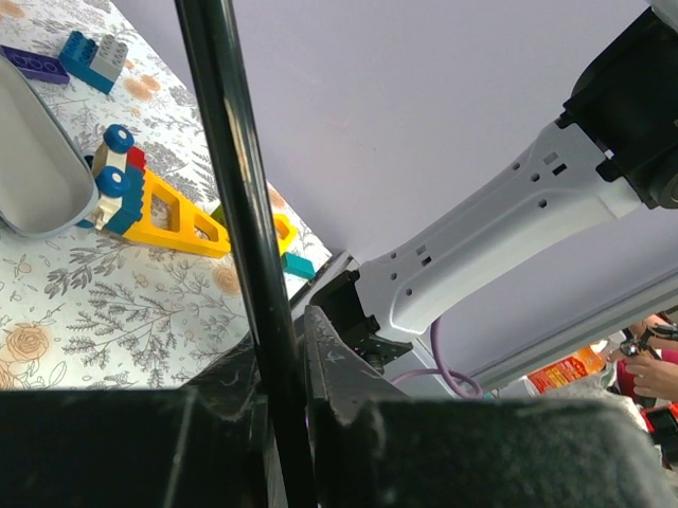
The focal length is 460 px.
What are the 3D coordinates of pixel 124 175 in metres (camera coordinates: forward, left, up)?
(0.389, 0.190, 0.070)

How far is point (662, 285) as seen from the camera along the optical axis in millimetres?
619

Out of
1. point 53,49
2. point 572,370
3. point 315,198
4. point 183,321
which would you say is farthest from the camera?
point 572,370

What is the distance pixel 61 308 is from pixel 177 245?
13.8cm

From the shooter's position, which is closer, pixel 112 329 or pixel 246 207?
pixel 246 207

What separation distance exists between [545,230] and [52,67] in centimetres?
51.9

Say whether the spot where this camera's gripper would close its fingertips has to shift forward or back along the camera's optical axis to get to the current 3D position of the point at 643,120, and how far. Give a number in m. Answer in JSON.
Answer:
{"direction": "forward", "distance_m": 0.122}

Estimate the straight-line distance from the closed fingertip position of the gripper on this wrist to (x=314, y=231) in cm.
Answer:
60.1

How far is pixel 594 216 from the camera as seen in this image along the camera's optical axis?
30.1 cm

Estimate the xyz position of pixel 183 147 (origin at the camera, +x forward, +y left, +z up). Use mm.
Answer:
(588, 206, 141)

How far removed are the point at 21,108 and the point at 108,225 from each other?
12.2 centimetres

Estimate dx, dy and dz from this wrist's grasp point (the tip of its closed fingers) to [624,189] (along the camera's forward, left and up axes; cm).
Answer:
(13.7, -18.5, 5.9)

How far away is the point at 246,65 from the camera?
67.9 cm

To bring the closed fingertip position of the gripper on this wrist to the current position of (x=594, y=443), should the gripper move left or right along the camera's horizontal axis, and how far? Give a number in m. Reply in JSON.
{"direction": "right", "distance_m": 0.033}

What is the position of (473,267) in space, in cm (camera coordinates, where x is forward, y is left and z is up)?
(33.8, -9.6, -1.0)

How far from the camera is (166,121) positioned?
59.6cm

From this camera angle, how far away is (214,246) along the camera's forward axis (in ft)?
1.62

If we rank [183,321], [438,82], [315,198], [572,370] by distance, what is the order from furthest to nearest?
[572,370]
[315,198]
[438,82]
[183,321]

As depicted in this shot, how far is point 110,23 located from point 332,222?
0.44 m

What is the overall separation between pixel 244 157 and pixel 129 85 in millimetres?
619

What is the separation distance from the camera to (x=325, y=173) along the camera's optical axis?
0.71m

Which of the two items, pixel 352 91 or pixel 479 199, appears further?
pixel 352 91

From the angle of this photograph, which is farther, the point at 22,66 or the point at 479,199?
the point at 22,66

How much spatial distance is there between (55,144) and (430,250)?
32.4cm

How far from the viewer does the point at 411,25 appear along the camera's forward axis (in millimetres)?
604

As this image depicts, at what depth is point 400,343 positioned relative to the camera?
0.39 meters

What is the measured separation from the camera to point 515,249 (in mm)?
326
